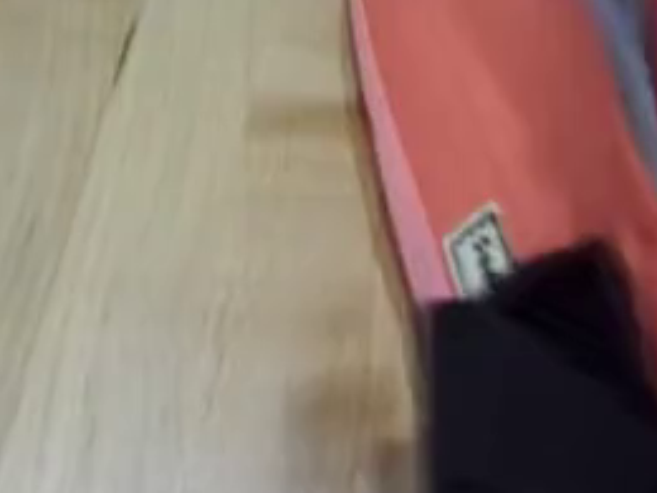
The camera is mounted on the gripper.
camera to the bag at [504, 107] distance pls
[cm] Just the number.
20.9

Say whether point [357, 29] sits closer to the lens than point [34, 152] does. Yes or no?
yes

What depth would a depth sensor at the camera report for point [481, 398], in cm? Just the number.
14.5

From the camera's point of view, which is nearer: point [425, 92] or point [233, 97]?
point [425, 92]

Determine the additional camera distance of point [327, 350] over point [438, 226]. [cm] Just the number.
4.5

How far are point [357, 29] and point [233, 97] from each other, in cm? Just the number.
6.8

